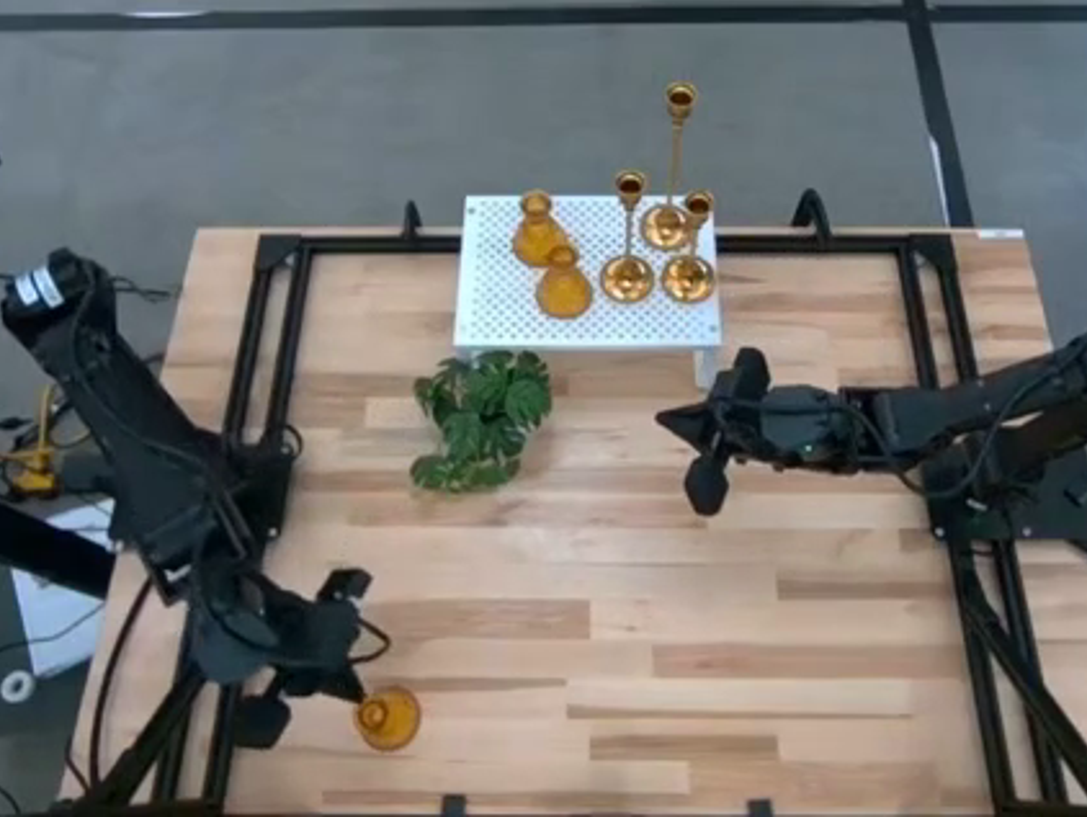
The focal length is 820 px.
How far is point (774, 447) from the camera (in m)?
0.824
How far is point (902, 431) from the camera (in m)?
0.768
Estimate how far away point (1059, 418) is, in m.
0.817
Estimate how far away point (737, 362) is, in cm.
89.3
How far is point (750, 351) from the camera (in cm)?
89.7
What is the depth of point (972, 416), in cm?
73.6
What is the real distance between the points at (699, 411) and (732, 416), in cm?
9.6
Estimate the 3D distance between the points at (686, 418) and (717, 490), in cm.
9.6
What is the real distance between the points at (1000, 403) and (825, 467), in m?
0.169
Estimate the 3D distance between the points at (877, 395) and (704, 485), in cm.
18.8
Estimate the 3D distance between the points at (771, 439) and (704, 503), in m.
0.094
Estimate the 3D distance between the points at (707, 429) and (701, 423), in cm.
1.3
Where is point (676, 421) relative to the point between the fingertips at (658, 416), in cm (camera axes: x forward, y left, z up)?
-2.6, -1.7, -0.4
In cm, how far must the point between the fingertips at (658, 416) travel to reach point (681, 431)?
3.4
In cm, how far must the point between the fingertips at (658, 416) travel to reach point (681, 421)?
3.7
